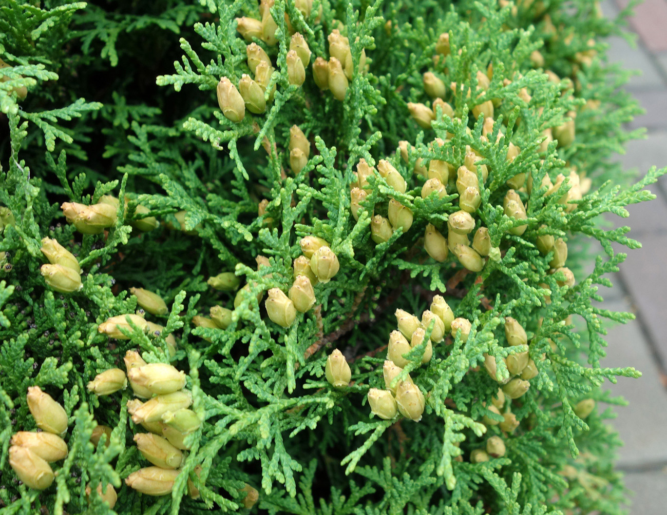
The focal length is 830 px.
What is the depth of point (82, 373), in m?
0.160
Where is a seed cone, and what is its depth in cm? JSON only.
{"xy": [158, 378], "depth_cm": 14.0}
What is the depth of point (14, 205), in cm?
15.6
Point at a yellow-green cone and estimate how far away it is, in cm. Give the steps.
Position in the image: (160, 406)
Opposite edges: (132, 418), (191, 394)
Span in pixels = √((191 - 132)² + (418 - 394)²) = 64 px
True span ≈ 1.1 cm
Depth = focal length · true span / span in pixels = 830 · 1.1 / 64 = 14.3 cm
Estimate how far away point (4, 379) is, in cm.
15.2
